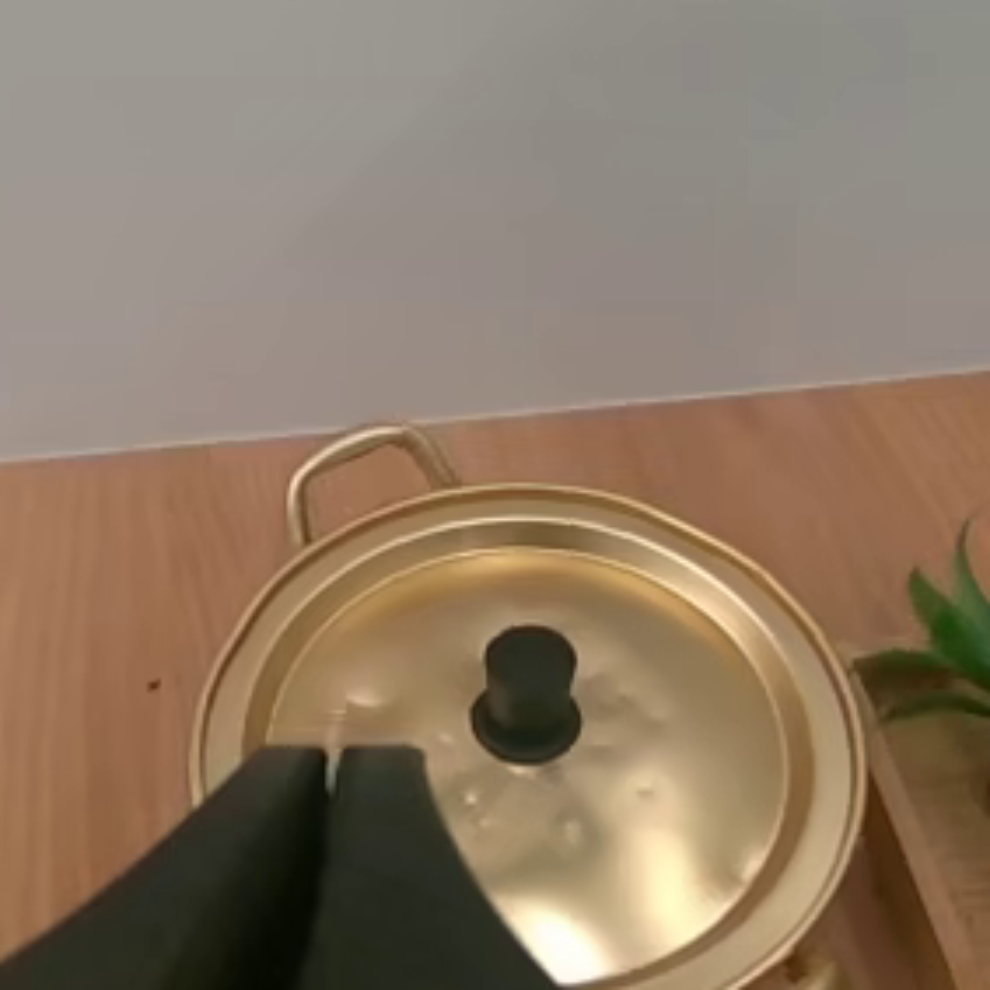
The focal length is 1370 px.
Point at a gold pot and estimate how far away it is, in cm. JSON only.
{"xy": [634, 715], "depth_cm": 34.8}
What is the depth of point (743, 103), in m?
0.460
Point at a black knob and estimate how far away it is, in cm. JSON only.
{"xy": [522, 711], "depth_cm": 32.8}
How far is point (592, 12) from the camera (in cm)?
43.0
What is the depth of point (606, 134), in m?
0.461
